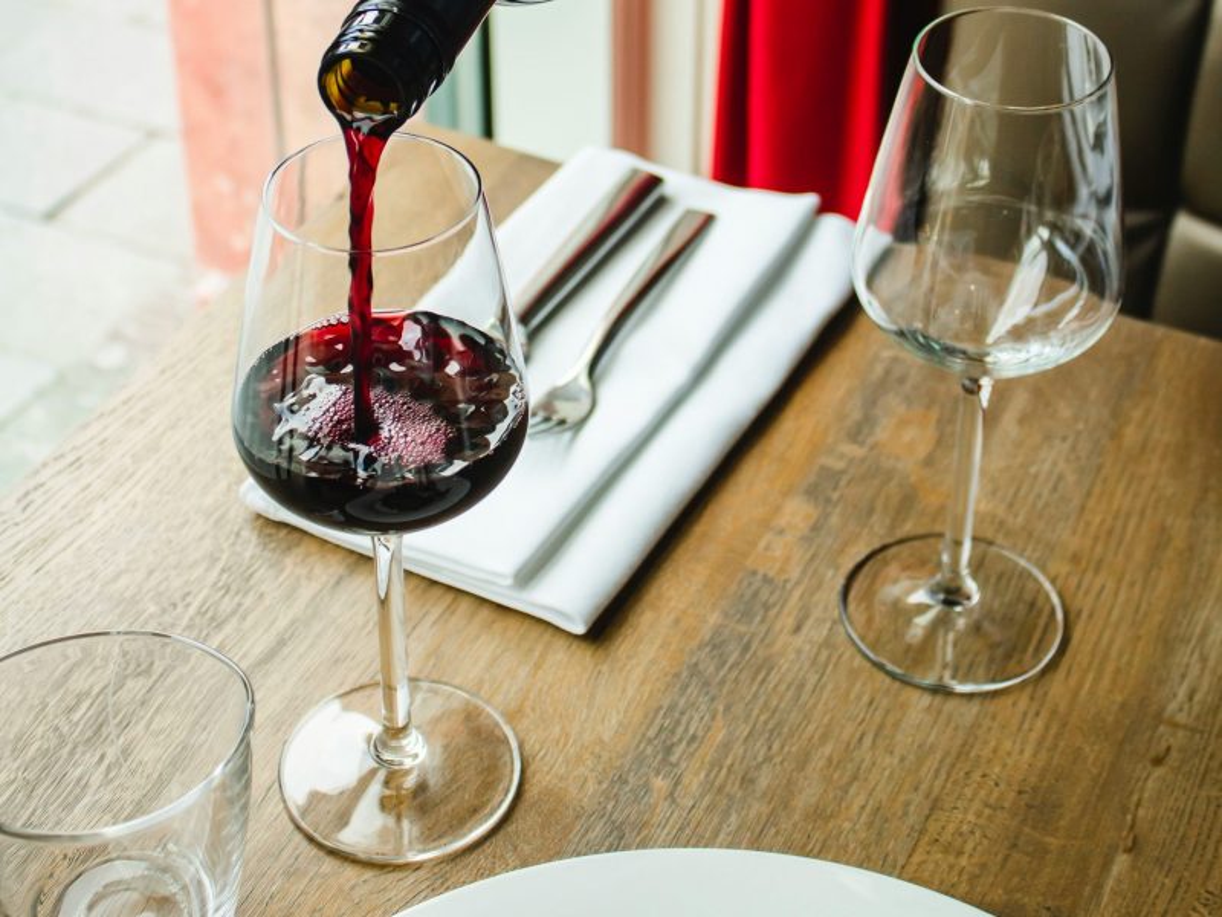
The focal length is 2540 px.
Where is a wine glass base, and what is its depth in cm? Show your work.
Pixel: (399, 795)
Edges: (280, 786), (521, 764)
Size in the image = √((521 − 280)² + (786 − 764)²) = 242 px
Actual size ≈ 8.7 cm
Distance = focal length × actual size ÷ size in the image = 2540 × 8.7 ÷ 242 = 91.3 cm
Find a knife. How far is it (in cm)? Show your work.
Pixel: (588, 246)
Edges: (520, 321), (654, 174)
Size in the image = √((654 − 520)² + (321 − 174)²) = 199 px
Actual size ≈ 8.9 cm
Distance = focal length × actual size ÷ size in the image = 2540 × 8.9 ÷ 199 = 113.6 cm
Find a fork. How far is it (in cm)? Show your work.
Pixel: (633, 295)
Edges: (539, 433), (697, 211)
Size in the image = √((697 − 539)² + (433 − 211)²) = 272 px
Actual size ≈ 11.5 cm
Distance = focal length × actual size ÷ size in the image = 2540 × 11.5 ÷ 272 = 107.4 cm
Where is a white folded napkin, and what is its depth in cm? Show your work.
Pixel: (640, 388)
Edges: (480, 590), (782, 196)
Size in the image = √((782 − 480)² + (590 − 196)²) = 496 px
Actual size ≈ 20.7 cm
Distance = focal length × actual size ÷ size in the image = 2540 × 20.7 ÷ 496 = 106.0 cm
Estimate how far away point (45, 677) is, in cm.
84.9
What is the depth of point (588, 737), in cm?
92.7
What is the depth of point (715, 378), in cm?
107.5
